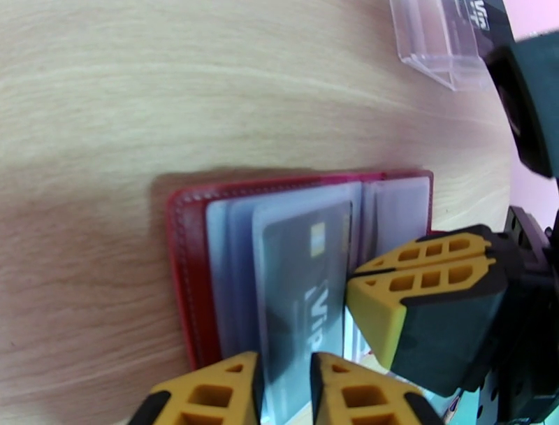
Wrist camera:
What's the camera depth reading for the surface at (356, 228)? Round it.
12cm.
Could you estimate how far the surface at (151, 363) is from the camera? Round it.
8cm.
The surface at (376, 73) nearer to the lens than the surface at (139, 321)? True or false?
False.
